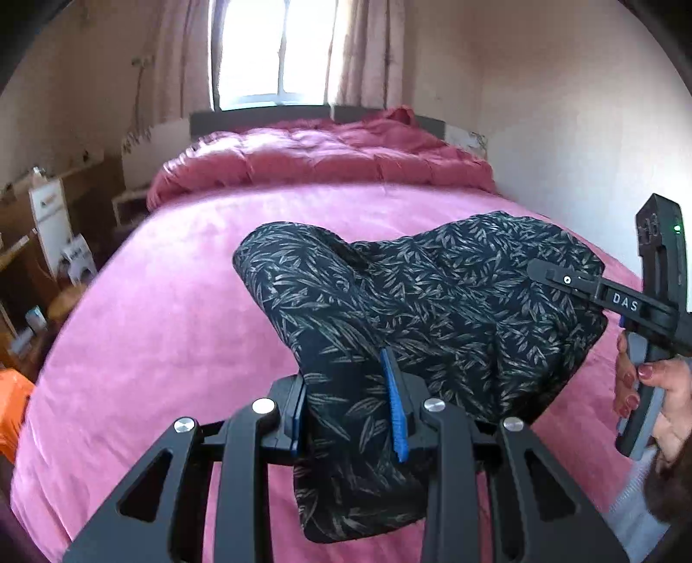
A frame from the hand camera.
Q: Of the surface at (357, 420) and the surface at (437, 359), which is a longer way from the camera?
A: the surface at (437, 359)
Q: What's the depth to the surface at (289, 176)? Roughly is fine. Don't use digits.
A: ninety-eight centimetres
Q: Need to know if the surface at (455, 120) is further from the camera than the surface at (128, 192). Reply YES or NO.
A: YES
Q: Work out how far the surface at (396, 222) is from the camera's viewpoint. Roughly is fine. Don't use digits.
A: sixty-five centimetres
